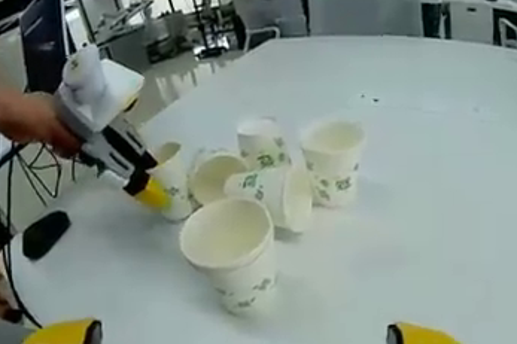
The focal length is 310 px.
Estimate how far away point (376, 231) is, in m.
0.32
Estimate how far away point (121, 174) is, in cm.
31.9
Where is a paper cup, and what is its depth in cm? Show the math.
Pixel: (261, 142)
Edges: (240, 147), (283, 139)
Span in the image = √((283 − 240)² + (147 − 139)²) = 44 px
Actual span ≈ 5.4 cm
Distance from the camera = focal length × actual span / span in the image = 310 × 5.4 / 44 = 38.0 cm
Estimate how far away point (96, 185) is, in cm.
55.0
